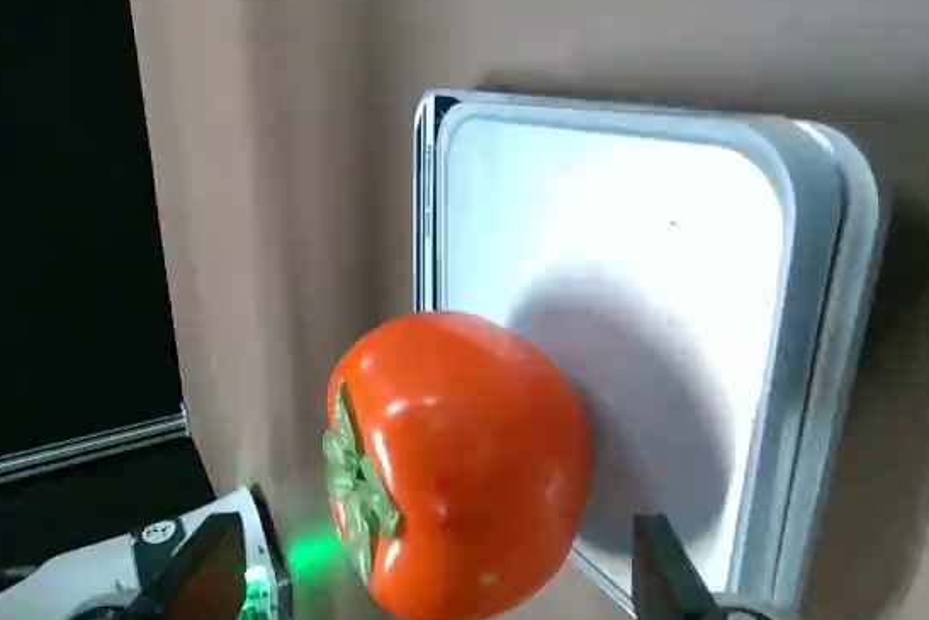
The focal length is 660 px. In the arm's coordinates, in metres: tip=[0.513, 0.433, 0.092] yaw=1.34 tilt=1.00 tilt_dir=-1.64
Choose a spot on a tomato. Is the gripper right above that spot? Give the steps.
Tomato: pixel (459, 464)
Spot straight below the gripper: (495, 500)
Error right in the image: about -0.006 m
Error up in the image: about 0.010 m
Image right, in the arm's axes = (cos(yaw), sin(yaw)) = (cos(1.34), sin(1.34)) = (0.229, 0.973)
Image up, in the arm's axes = (-sin(yaw), cos(yaw)) = (-0.973, 0.229)
Move = error right * image right + error up * image up = -0.006 * (0.229, 0.973) + 0.010 * (-0.973, 0.229) = (-0.011, -0.004) m
Goal = tip + move = (0.513, 0.433) + (-0.011, -0.004) = (0.502, 0.429) m
Length of the move = sqrt((-0.011)^2 + (-0.004)^2) = 0.012 m
Lined up (within 0.02 m)? 0.012 < 0.02, so yes
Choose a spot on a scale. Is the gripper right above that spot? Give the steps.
Scale: pixel (646, 270)
Spot straight below the gripper: (495, 500)
Error right in the image: about 0.002 m
Error up in the image: about 0.053 m
Image right, in the arm's axes = (cos(yaw), sin(yaw)) = (cos(1.34), sin(1.34)) = (0.229, 0.973)
Image up, in the arm's axes = (-sin(yaw), cos(yaw)) = (-0.973, 0.229)
Move = error right * image right + error up * image up = 0.002 * (0.229, 0.973) + 0.053 * (-0.973, 0.229) = (-0.051, 0.014) m
Goal = tip + move = (0.513, 0.433) + (-0.051, 0.014) = (0.462, 0.447) m
Length of the move = sqrt((-0.051)^2 + 0.014^2) = 0.053 m
Lined up (within 0.02 m)? 0.053 >= 0.02, so no
